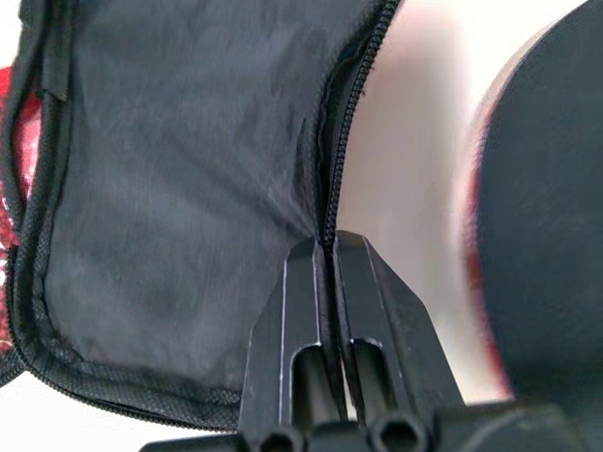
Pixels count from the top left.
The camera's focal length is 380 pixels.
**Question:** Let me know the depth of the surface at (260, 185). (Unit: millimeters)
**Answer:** 111 millimetres

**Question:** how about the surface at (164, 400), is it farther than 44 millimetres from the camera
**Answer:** yes

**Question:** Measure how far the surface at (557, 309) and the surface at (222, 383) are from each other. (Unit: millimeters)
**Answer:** 96 millimetres

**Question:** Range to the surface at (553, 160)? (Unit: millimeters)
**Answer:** 115 millimetres

